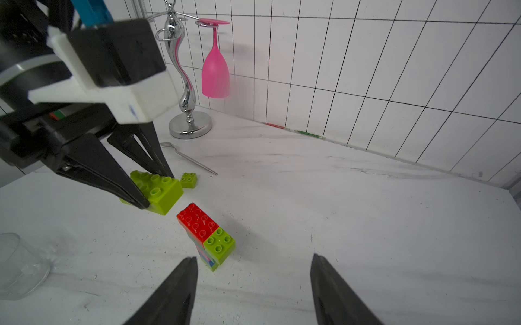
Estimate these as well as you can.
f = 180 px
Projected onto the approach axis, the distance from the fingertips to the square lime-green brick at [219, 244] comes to 11 centimeters.
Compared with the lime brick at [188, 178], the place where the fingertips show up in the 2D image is lower.
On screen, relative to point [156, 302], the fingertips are higher.
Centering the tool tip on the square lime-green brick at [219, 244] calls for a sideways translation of 5 centimeters left.
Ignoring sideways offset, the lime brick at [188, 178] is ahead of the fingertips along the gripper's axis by 31 centimeters.
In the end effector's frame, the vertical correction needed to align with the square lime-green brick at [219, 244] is 12 centimeters down.
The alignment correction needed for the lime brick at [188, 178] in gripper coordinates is 16 centimeters left and 14 centimeters down.
